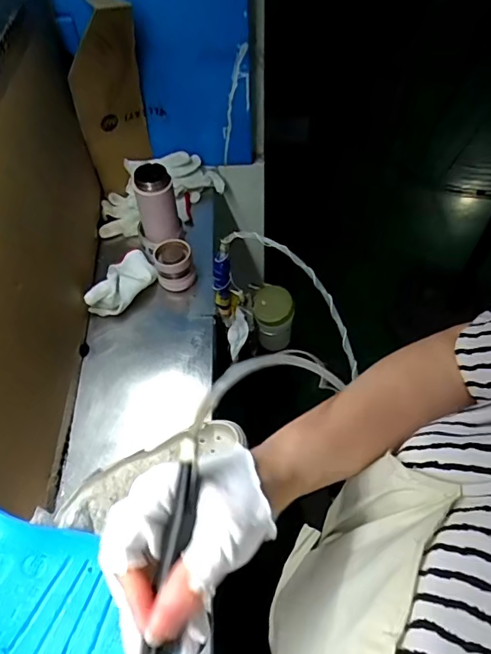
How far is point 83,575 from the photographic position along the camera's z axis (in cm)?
31.8

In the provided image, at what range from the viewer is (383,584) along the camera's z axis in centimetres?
24.8

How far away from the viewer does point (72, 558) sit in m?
0.322

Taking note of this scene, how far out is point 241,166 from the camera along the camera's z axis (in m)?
1.062

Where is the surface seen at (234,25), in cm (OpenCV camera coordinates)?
(-1.9, -51.9, 82.5)

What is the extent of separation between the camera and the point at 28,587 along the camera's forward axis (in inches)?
11.94

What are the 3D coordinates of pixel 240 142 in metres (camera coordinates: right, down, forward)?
(-0.011, -0.393, 1.022)

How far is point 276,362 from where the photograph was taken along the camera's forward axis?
31.6 centimetres

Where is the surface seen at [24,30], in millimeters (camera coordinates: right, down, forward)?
(-301, -405, 654)

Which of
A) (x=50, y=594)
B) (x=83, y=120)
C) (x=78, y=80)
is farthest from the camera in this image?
(x=83, y=120)

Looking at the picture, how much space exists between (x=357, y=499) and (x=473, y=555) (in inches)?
4.82

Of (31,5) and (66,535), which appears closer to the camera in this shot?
(66,535)

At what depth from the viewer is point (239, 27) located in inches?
32.05

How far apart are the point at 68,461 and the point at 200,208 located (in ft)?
1.856

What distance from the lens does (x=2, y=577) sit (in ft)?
0.987

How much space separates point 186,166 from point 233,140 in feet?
0.375

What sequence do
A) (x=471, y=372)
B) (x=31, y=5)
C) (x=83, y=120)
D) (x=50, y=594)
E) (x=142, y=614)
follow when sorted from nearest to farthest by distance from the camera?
(x=142, y=614), (x=50, y=594), (x=471, y=372), (x=31, y=5), (x=83, y=120)

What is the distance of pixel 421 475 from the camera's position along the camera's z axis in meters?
0.270

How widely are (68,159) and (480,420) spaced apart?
782mm

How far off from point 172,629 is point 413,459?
0.523 feet

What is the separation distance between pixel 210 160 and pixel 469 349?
2.688 ft

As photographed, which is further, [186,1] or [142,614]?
[186,1]

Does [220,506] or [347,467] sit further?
[347,467]
